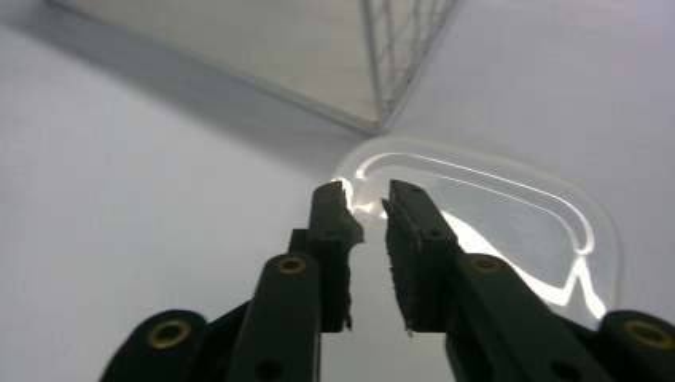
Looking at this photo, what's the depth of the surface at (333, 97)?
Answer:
22.6 centimetres.
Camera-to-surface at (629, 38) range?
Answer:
22.0 centimetres.
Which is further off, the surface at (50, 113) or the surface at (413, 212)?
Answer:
The surface at (50, 113).
